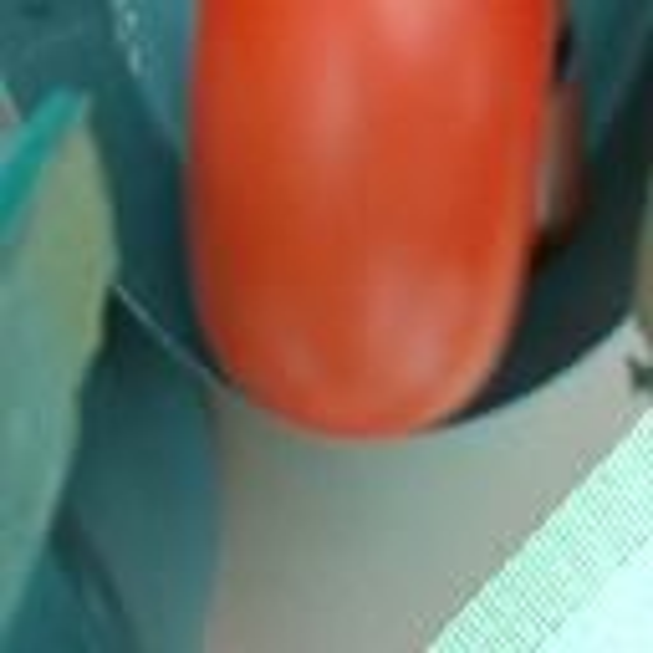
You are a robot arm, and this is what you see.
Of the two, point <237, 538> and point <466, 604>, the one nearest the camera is point <237, 538>.
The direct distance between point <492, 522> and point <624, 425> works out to 54 millimetres.
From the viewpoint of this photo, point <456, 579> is 233 millimetres away.
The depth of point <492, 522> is 228 millimetres.
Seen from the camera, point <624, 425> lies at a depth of 226 millimetres.
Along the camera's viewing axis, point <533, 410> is 215 millimetres out.
